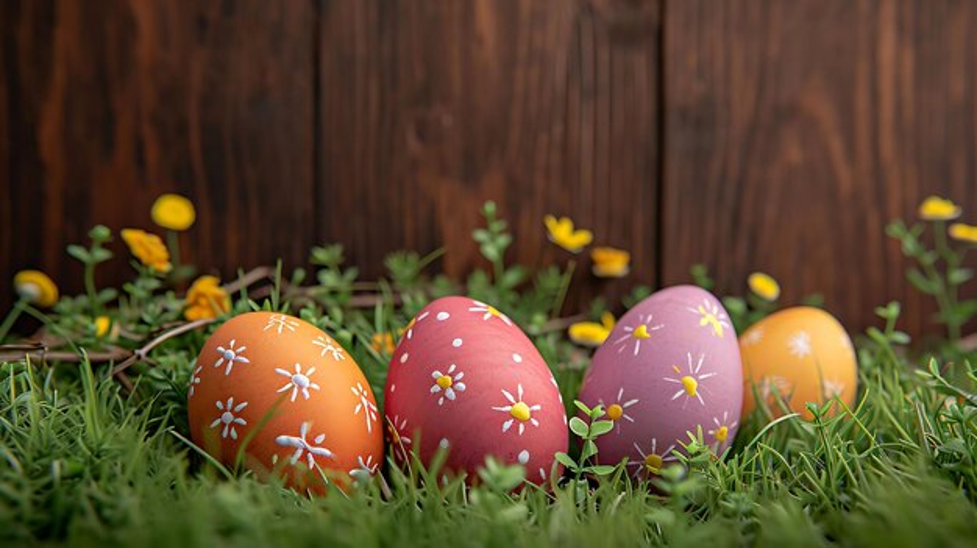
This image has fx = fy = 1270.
deeper object, the dry stick near (158, 342) vs the small green stem near (564, 288) = small green stem
depth of the purple painted egg near (667, 380) (meters) = 0.37
Euclidean the yellow egg near (798, 361)–the purple painted egg near (667, 380) (meters) = 0.06
the yellow egg near (798, 361) depth estimate (meters) = 0.41
distance between the spot at pixel (490, 125) and the orange painted egg near (284, 402) (meters) = 0.20
the spot at pixel (564, 244) depth estimate (meters) = 0.51
viewer distance to the orange painted egg near (284, 402) (meters) = 0.35
the spot at pixel (501, 397) distance from viewpoint (meters) = 0.35
